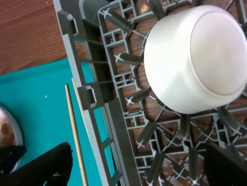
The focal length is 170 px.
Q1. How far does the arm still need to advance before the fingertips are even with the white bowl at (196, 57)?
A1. 2.9in

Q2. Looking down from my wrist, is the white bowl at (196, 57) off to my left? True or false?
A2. false

